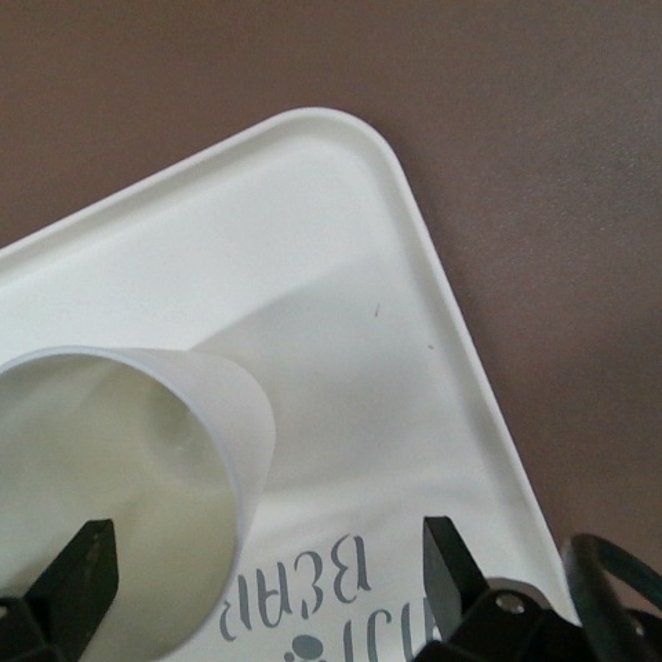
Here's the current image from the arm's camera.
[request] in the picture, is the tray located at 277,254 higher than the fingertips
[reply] Yes
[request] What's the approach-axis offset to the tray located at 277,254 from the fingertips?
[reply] 4.2 centimeters
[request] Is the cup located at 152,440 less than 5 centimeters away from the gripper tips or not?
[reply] No
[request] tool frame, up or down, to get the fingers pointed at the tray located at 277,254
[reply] Up
